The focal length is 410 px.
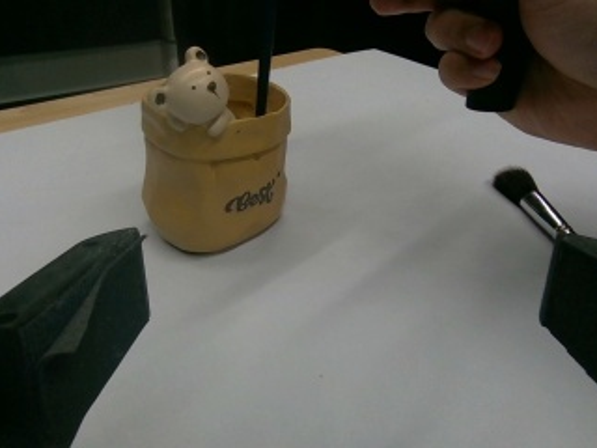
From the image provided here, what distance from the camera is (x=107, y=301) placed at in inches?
2.88

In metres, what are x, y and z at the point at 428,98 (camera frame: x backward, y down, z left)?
(-0.468, -0.146, -0.150)

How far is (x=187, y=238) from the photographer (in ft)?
0.714

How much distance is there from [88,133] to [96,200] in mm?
99

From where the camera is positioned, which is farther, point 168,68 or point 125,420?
point 168,68

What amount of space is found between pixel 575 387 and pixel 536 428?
34 mm

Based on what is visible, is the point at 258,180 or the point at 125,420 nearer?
the point at 125,420

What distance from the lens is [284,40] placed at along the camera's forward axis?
4.875ft

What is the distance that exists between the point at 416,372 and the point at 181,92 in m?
0.158

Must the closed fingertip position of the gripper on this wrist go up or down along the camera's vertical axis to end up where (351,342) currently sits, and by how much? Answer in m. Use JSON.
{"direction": "down", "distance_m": 0.048}

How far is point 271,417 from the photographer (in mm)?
159

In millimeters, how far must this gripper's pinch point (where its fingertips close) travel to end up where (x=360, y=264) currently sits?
124

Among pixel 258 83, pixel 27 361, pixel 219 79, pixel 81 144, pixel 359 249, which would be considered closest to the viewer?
pixel 27 361

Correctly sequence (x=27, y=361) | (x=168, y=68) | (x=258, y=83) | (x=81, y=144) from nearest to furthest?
1. (x=27, y=361)
2. (x=258, y=83)
3. (x=81, y=144)
4. (x=168, y=68)

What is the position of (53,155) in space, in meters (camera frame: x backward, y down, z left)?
(-0.301, -0.051, 0.182)

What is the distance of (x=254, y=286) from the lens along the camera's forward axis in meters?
0.213

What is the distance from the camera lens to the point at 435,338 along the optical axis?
0.641 ft

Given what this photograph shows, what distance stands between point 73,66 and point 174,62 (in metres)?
0.378

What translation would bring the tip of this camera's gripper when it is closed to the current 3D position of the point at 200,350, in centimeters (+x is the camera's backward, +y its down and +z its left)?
(-6.6, 4.8, 5.4)

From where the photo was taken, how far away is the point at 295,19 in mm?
1424

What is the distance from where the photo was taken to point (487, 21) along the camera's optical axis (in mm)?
185

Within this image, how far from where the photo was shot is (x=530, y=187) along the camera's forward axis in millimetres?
291

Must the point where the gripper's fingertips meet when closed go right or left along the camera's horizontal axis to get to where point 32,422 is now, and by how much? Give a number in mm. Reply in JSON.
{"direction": "left", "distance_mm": 48}

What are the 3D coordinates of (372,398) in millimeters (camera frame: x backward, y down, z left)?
(-168, 73, -31)

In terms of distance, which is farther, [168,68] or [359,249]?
[168,68]

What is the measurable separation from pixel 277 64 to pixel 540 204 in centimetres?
40.0

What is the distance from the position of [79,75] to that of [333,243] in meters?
1.655
